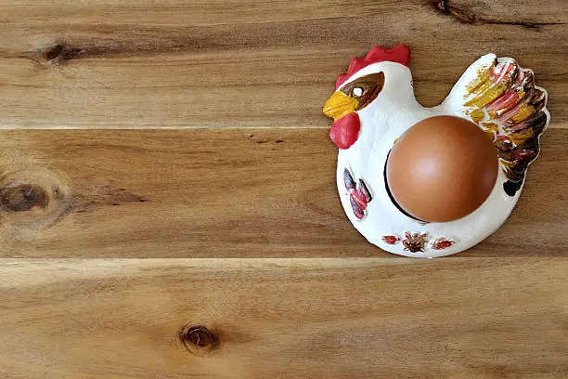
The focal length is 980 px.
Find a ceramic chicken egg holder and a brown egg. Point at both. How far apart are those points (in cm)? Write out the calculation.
Ceramic chicken egg holder: pixel (398, 112), depth: about 41.9 cm
Brown egg: pixel (442, 169), depth: about 36.4 cm
Difference in the image plane: about 2.7 cm
Depth difference = 41.9 - 36.4 = 5.5 cm
Total distance = sqrt(difference in the image plane^2 + depth difference^2) = sqrt(2.7^2 + 5.5^2) = 6.1 cm
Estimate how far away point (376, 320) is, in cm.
44.4
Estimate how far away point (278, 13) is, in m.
0.455
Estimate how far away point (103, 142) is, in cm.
45.2
